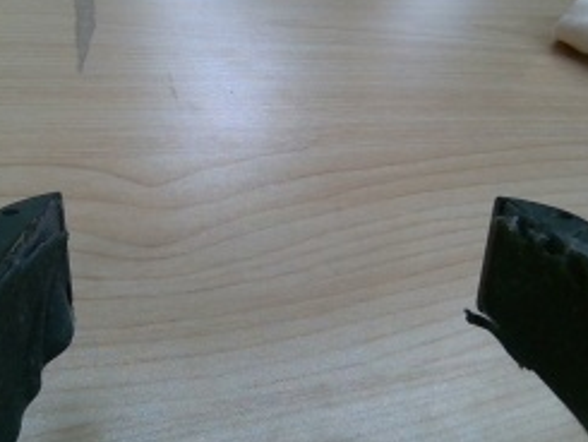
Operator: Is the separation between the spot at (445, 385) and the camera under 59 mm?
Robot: no
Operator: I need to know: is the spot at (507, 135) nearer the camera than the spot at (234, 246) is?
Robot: no
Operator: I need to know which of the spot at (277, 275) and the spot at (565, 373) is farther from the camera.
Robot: the spot at (277, 275)
